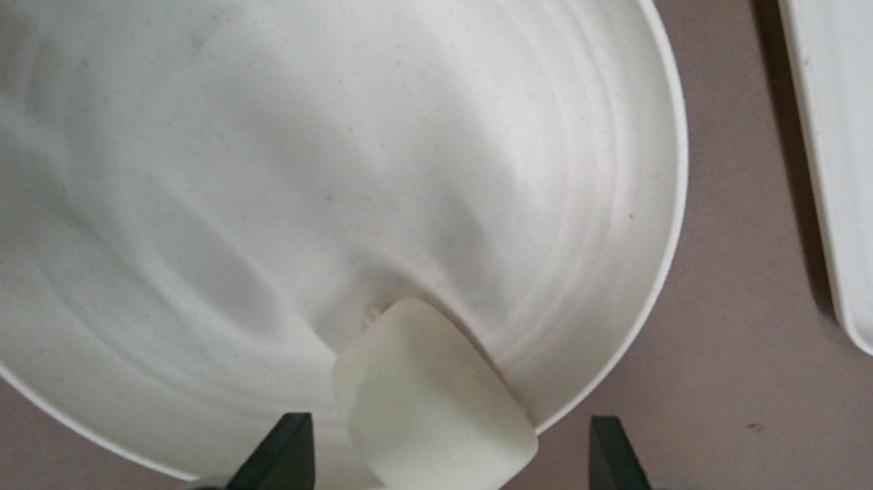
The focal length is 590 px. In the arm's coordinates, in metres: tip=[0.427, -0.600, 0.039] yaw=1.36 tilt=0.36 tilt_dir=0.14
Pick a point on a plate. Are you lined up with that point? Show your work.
Plate: pixel (306, 99)
Spot straight below the gripper: (450, 459)
Offset right in the image ≈ -0.033 m
Offset up in the image ≈ 0.093 m
Image right, in the arm's axes = (cos(yaw), sin(yaw)) = (cos(1.36), sin(1.36)) = (0.209, 0.978)
Image up, in the arm's axes = (-sin(yaw), cos(yaw)) = (-0.978, 0.209)
Move = offset right × image right + offset up × image up = -0.033 × (0.209, 0.978) + 0.093 × (-0.978, 0.209) = (-0.098, -0.013) m
Goal = tip + move = (0.427, -0.600) + (-0.098, -0.013) = (0.329, -0.613) m
Length of the move = √((-0.098)² + (-0.013)²) = 0.099 m
Lined up (within 0.02 m)? 0.099 ≥ 0.02, so no
